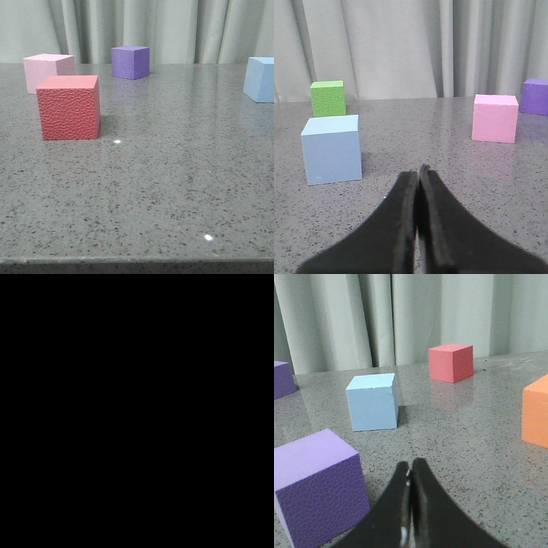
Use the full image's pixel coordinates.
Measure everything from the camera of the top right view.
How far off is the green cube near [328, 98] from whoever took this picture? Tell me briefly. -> About 0.548 meters.
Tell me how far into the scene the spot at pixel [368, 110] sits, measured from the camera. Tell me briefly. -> Around 0.597 meters.
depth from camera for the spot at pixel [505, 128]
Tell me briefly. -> 0.411 meters, roughly.
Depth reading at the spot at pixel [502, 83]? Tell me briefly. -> 0.709 meters from the camera.
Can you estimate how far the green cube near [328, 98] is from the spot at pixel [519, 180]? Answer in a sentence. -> That's roughly 0.386 meters.
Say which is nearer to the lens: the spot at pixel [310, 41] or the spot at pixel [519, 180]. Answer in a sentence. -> The spot at pixel [519, 180] sits closer.
